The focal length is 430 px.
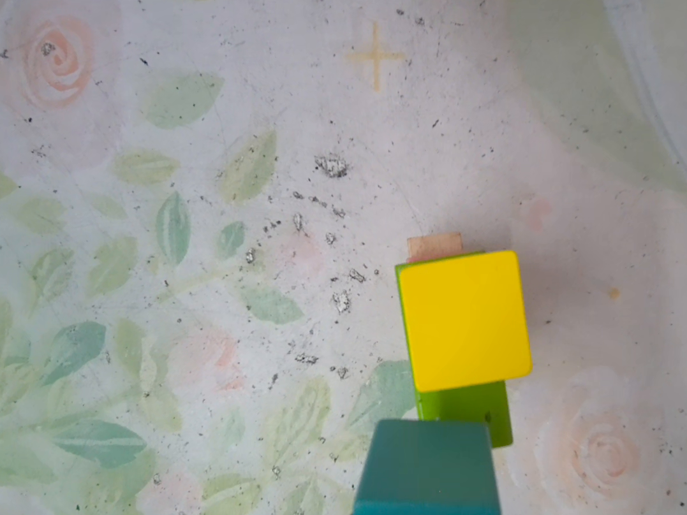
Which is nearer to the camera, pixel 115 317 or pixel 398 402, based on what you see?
pixel 398 402

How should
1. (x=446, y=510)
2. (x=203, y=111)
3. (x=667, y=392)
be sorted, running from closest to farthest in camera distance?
(x=446, y=510)
(x=667, y=392)
(x=203, y=111)

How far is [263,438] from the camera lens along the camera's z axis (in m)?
0.252

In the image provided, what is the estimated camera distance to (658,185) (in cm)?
20.9

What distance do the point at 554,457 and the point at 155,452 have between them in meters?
0.230

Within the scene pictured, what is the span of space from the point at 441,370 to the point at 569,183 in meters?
0.167

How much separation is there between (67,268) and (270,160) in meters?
0.129

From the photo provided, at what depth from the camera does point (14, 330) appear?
0.285 meters

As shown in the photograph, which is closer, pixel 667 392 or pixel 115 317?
pixel 667 392

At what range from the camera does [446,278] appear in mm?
102

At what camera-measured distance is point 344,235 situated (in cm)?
24.5

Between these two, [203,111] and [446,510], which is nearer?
[446,510]

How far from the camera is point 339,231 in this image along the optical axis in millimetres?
246

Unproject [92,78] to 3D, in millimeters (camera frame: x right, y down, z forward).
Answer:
(-132, -90, 278)

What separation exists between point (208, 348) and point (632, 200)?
24.9 centimetres

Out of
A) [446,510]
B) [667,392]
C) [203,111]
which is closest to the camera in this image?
[446,510]

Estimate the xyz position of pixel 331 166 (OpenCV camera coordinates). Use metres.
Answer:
(-0.004, -0.046, 0.248)

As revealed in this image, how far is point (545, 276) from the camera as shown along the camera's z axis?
0.723 ft

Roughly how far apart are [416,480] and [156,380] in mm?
218

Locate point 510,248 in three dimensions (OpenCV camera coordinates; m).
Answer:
(0.093, -0.005, 0.225)

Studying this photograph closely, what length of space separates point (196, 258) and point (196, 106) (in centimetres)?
7.8

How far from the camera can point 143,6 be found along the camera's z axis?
0.893 ft

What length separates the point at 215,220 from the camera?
0.261m
